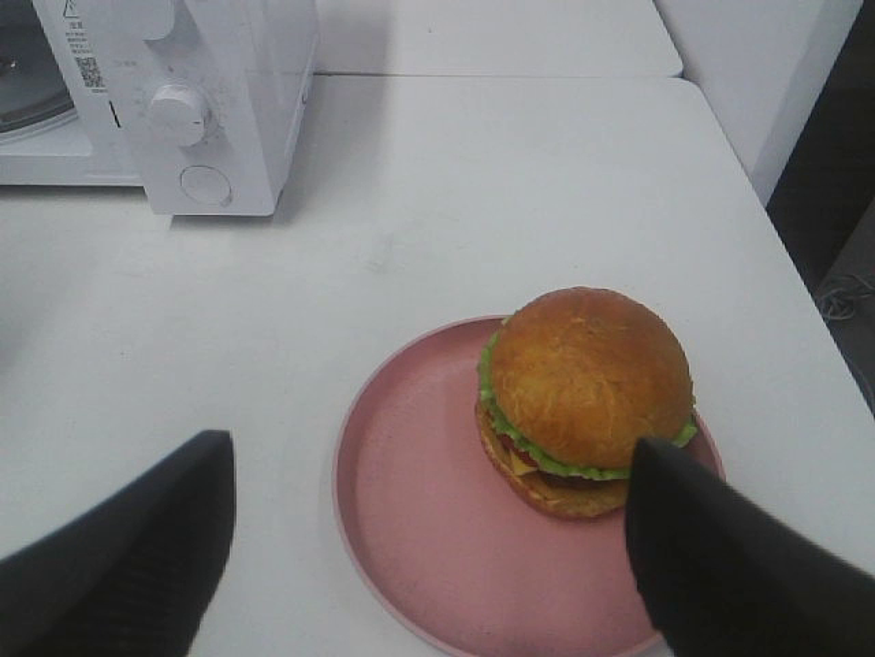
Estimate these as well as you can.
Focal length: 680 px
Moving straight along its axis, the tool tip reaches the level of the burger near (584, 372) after 18.5 cm.
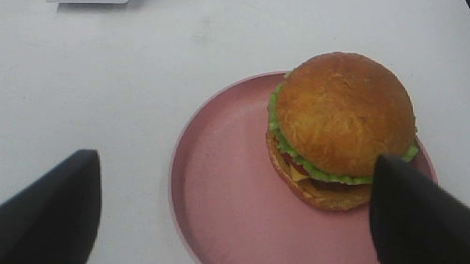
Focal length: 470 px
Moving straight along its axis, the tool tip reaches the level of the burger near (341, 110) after 18.5 cm.
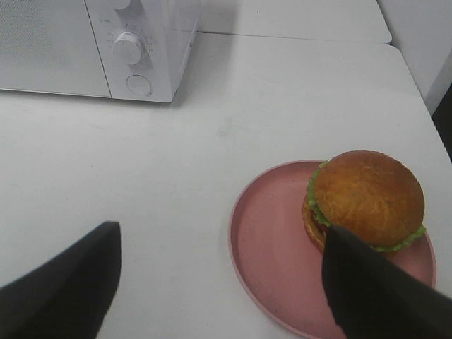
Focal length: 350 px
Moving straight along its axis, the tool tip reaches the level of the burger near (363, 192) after 17.3 cm.
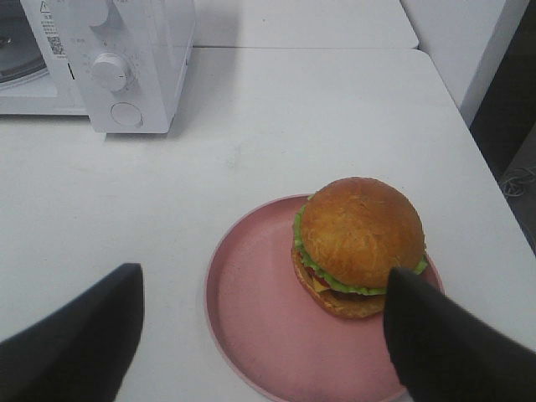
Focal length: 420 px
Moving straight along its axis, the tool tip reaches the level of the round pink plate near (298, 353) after 17.1 cm.
